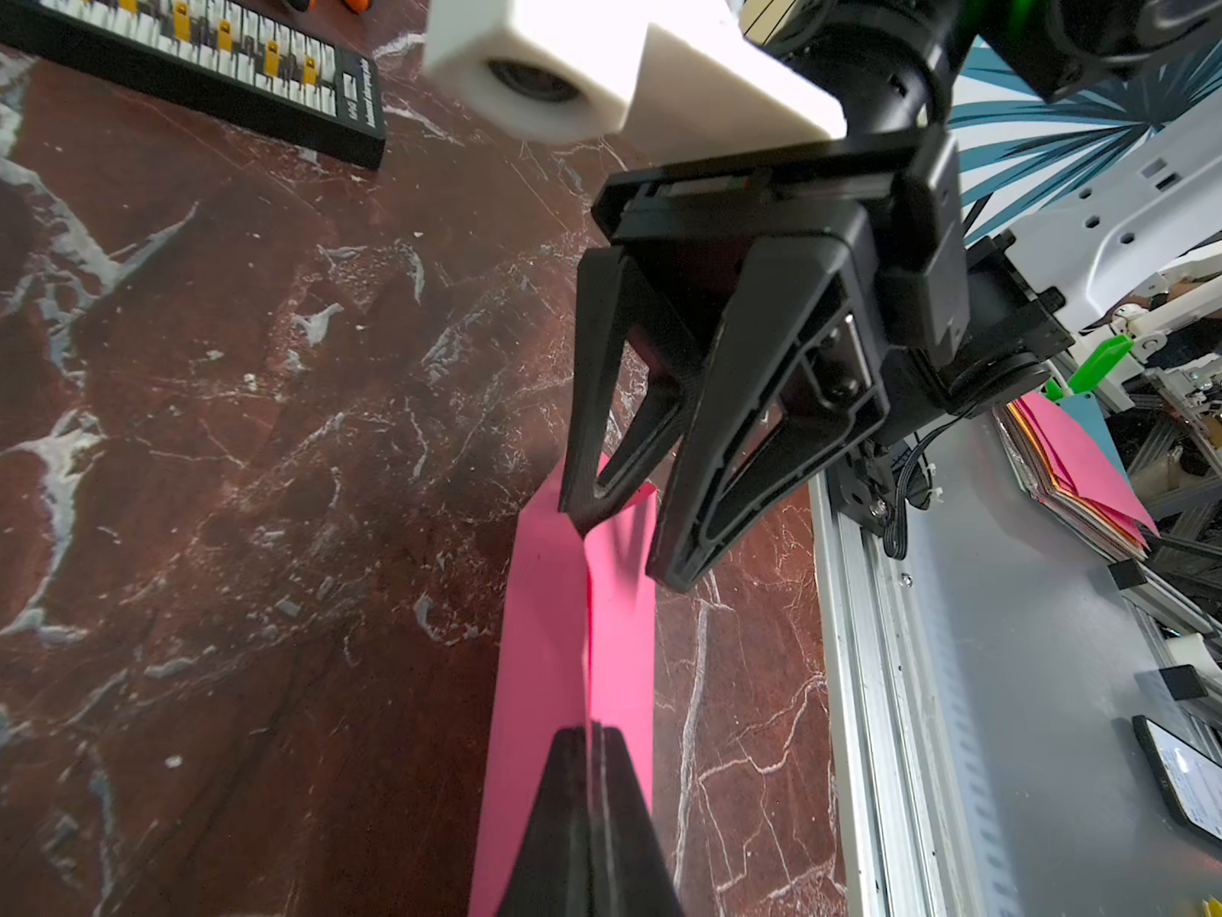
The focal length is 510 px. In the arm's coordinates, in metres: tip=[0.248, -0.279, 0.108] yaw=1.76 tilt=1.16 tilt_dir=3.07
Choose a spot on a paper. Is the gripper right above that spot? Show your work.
Paper: pixel (589, 625)
Going straight down, the gripper lands at: (431, 790)
Error right in the picture ~ -0.001 m
Error up in the picture ~ 0.020 m
Picture right, in the arm's axes = (cos(yaw), sin(yaw)) = (cos(1.76), sin(1.76)) = (-0.188, 0.982)
Picture up, in the arm's axes = (-sin(yaw), cos(yaw)) = (-0.982, -0.188)
Move = error right * picture right + error up * picture up = -0.001 * (-0.188, 0.982) + 0.020 * (-0.982, -0.188) = (-0.019, -0.005) m
Goal = tip + move = (0.248, -0.279) + (-0.019, -0.005) = (0.229, -0.284) m
Distance to move = sqrt((-0.019)**2 + (-0.005)**2) = 0.01965 m
Lined up (within 0.02 m)? 0.01965 < 0.02, so yes
